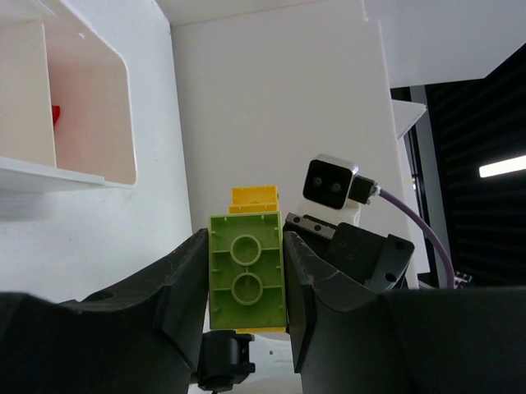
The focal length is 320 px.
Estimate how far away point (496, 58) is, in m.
1.142
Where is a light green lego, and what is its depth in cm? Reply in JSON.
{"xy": [247, 278], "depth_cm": 13.0}
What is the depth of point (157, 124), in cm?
65.2
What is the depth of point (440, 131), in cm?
307.0
